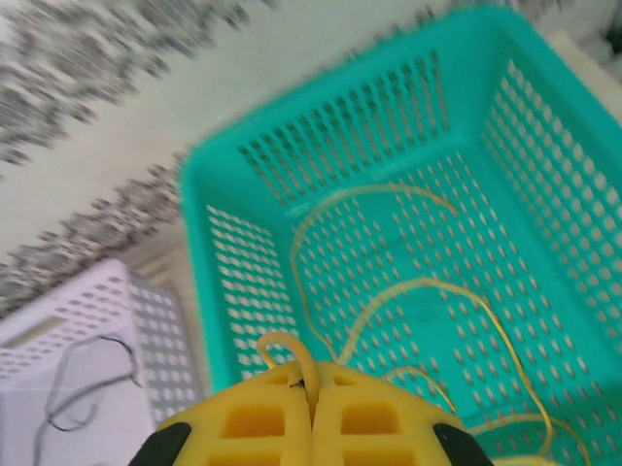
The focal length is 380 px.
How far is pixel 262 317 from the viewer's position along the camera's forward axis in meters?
0.283

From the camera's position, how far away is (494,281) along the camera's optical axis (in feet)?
0.945

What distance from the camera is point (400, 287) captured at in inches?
12.18

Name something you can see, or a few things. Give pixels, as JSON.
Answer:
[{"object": "yellow cable", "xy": [389, 186]}]

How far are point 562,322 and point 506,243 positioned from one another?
6.7cm

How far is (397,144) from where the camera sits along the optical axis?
13.23 inches

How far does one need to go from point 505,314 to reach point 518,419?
0.232ft

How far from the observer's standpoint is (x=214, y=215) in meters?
0.294

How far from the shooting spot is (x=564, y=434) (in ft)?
0.795

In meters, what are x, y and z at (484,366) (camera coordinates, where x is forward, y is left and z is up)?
(0.270, -0.123, -0.092)

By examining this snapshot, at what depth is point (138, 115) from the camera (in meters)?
0.265

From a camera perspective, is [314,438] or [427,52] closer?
[314,438]

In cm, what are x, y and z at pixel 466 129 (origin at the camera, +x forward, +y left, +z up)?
(32.5, -13.2, 9.2)

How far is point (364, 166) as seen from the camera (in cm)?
34.1

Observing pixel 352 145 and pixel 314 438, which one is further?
pixel 352 145

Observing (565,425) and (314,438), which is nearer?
(314,438)

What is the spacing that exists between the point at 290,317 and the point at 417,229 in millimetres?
130
